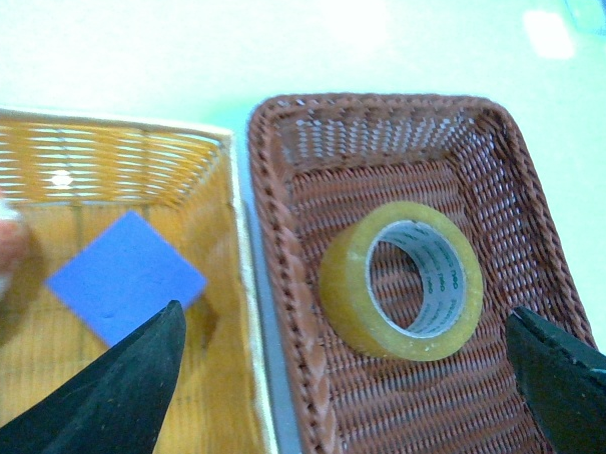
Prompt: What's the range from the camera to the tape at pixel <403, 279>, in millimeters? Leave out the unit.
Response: 331

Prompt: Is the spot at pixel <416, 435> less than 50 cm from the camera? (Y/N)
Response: Y

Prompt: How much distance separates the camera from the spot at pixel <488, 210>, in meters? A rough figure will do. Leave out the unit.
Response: 0.36

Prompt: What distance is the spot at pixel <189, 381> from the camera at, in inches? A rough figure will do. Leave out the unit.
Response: 10

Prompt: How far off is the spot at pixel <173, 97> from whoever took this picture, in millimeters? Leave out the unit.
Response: 329

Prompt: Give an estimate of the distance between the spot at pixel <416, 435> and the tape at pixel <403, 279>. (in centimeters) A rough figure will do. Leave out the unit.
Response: 12

